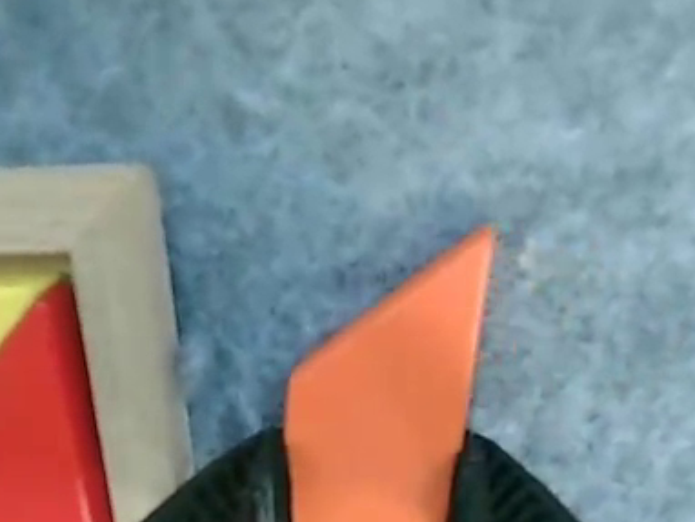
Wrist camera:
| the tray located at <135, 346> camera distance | 11.0 cm. |
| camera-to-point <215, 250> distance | 11.4 cm. |
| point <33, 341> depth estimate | 10.9 cm. |
